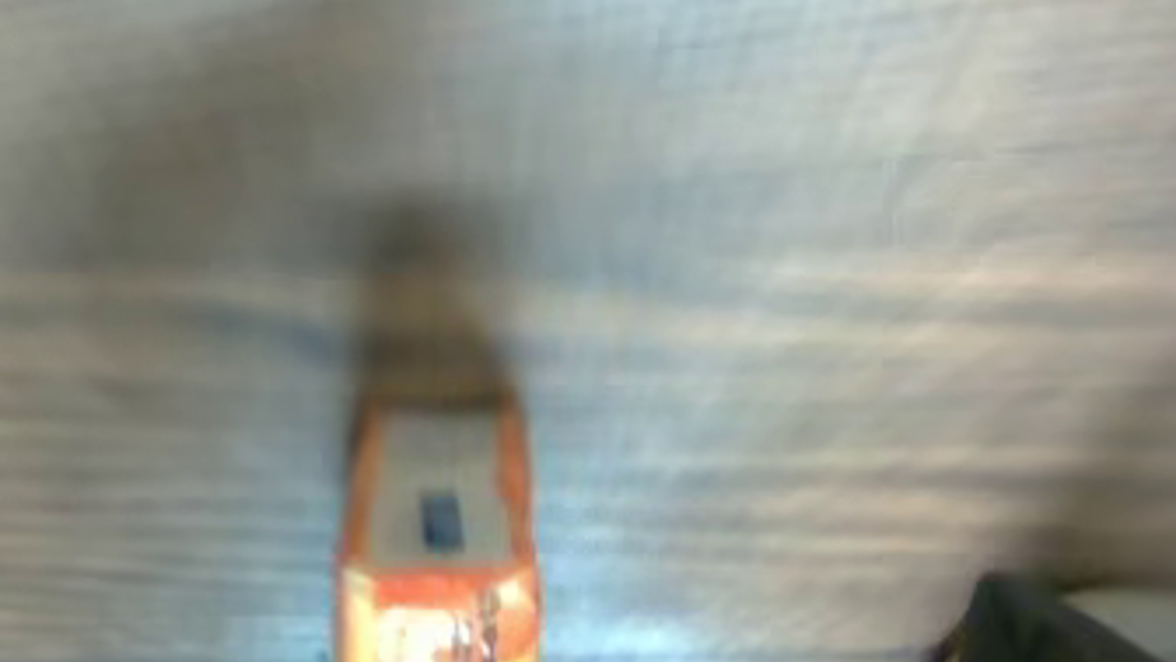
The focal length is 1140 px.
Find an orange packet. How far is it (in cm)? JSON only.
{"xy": [439, 632], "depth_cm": 13.9}
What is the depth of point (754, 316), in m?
0.182
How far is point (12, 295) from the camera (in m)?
0.183
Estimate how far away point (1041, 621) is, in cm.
7.9
